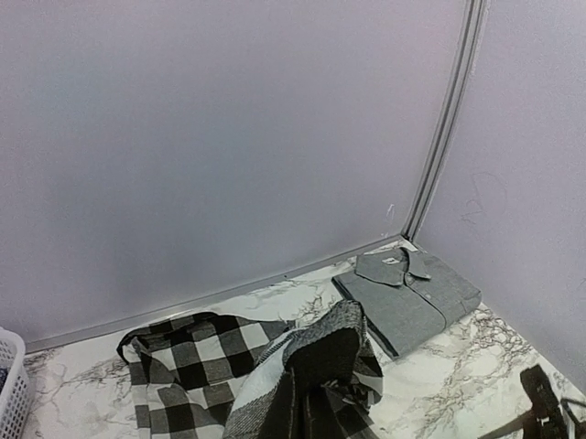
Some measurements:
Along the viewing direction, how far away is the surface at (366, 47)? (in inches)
17.5 inches

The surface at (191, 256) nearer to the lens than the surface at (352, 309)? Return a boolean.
false

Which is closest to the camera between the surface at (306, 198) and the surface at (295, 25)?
the surface at (295, 25)

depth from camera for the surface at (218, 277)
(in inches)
21.6 inches

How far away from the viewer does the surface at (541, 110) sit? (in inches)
17.6 inches

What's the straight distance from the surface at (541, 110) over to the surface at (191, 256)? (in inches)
28.0 inches

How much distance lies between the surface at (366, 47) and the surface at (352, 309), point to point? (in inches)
18.9 inches

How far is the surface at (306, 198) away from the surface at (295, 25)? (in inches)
11.8 inches

